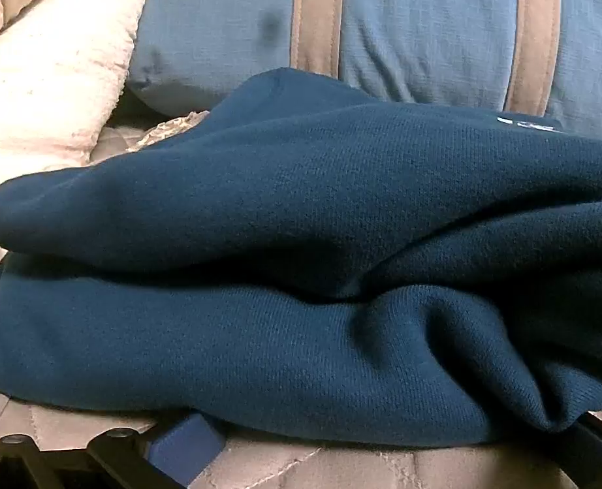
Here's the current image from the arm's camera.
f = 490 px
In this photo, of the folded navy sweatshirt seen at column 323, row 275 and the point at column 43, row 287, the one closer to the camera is the folded navy sweatshirt seen at column 323, row 275.
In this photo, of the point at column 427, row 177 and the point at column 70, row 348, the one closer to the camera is the point at column 427, row 177.
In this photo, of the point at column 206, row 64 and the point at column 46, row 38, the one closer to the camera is the point at column 46, row 38.
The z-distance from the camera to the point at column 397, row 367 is 0.106 meters.
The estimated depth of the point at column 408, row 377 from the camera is 0.105 meters.
